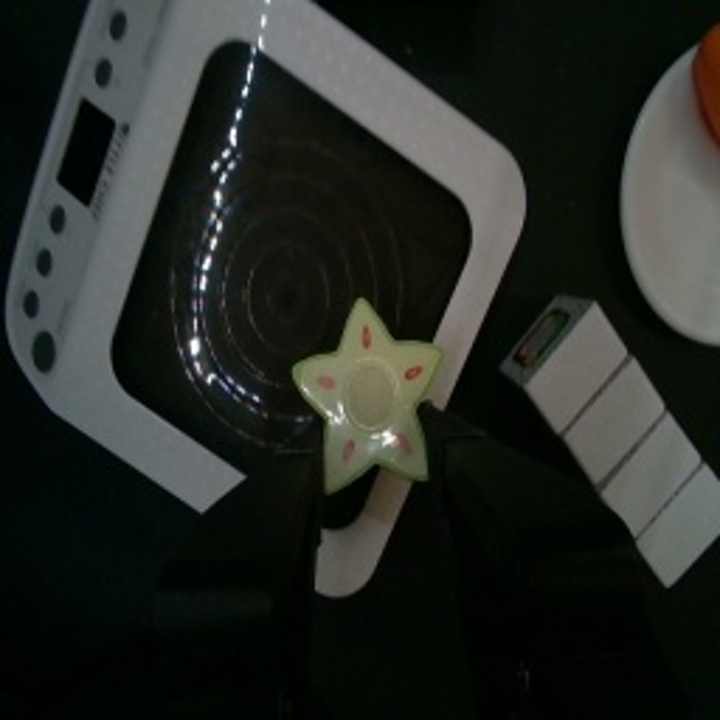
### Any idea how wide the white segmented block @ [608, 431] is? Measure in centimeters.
2.1

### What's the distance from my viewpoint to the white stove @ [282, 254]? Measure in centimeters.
20.0

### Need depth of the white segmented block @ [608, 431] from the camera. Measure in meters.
0.174

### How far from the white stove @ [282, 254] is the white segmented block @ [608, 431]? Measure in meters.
0.149

